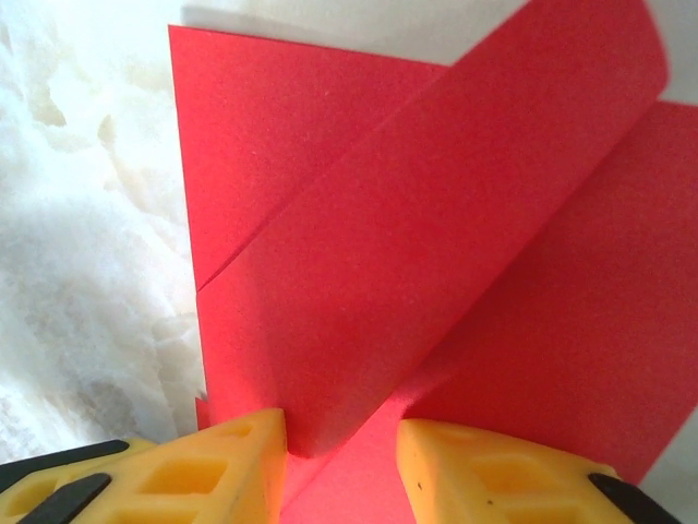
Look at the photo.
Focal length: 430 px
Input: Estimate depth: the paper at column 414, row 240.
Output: 0.068 m
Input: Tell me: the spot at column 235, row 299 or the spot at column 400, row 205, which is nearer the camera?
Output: The spot at column 400, row 205
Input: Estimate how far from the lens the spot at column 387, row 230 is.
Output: 0.069 m
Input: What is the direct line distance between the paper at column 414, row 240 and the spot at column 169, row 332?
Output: 0.081 m
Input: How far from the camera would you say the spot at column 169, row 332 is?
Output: 0.117 m
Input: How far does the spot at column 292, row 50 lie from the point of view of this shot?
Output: 0.066 m
